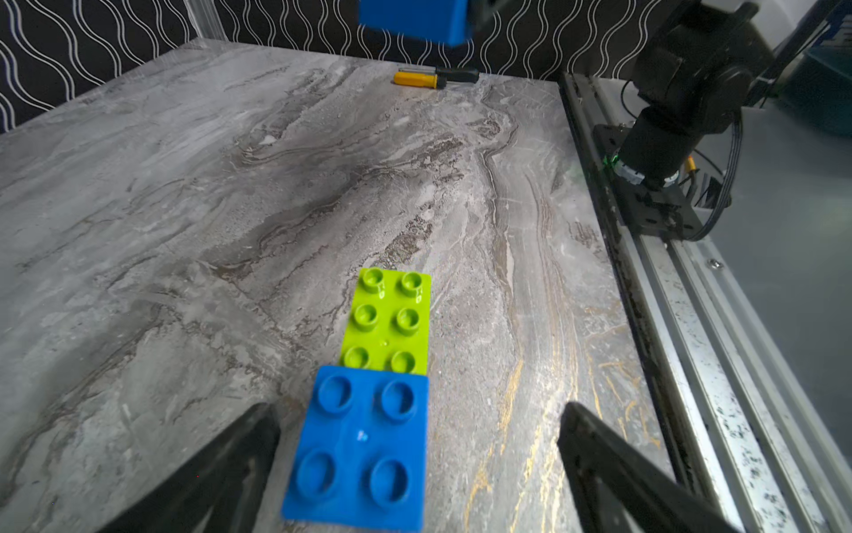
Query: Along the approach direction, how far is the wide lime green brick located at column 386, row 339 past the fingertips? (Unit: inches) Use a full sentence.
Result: Measured along the approach axis, the fingertips are short of the wide lime green brick located at column 386, row 339 by 0.9 in.
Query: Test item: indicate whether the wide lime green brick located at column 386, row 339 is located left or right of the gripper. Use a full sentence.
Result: To line up with the wide lime green brick located at column 386, row 339, the gripper must shift left.
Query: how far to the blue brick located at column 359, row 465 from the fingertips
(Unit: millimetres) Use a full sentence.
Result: Distance from the claw tips to the blue brick located at column 359, row 465 is estimated at 28 mm.
